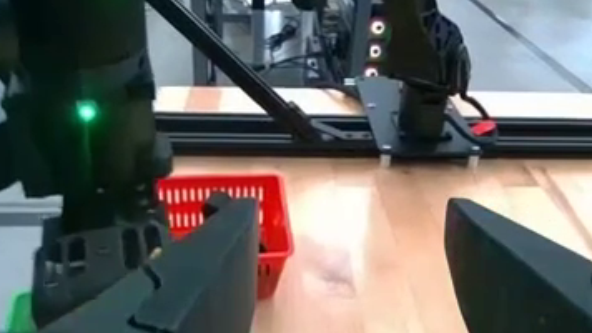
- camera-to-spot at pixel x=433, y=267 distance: 0.495 metres
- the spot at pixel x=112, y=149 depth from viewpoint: 0.224 metres
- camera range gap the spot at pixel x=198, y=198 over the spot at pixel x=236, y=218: 0.409 metres
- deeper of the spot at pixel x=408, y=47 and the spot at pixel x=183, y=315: The spot at pixel x=408, y=47
